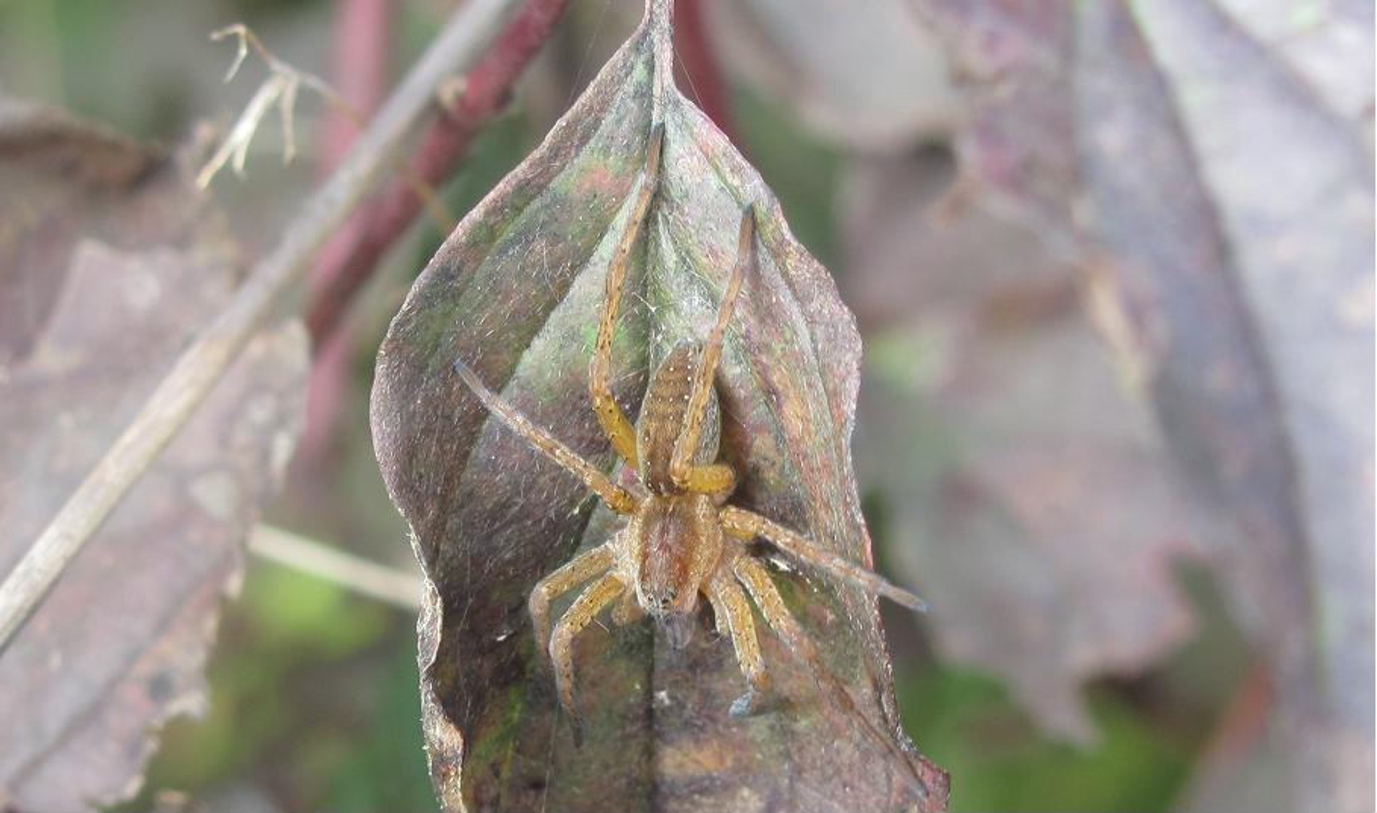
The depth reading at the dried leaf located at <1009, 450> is 18.0 centimetres.
